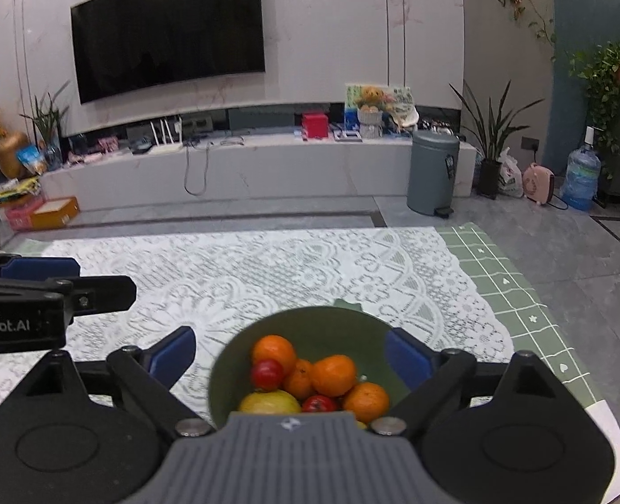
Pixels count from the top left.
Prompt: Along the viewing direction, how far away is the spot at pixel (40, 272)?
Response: 6.5 in or so.

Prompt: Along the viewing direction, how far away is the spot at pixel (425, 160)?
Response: 61.0 in or so.

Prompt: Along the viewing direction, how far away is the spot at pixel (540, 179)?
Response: 69.1 in or so.

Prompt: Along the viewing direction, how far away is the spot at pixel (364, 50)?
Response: 65.4 in or so.

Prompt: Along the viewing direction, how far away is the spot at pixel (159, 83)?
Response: 64.2 in or so.

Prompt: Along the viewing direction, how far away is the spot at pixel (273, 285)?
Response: 20.6 in or so.

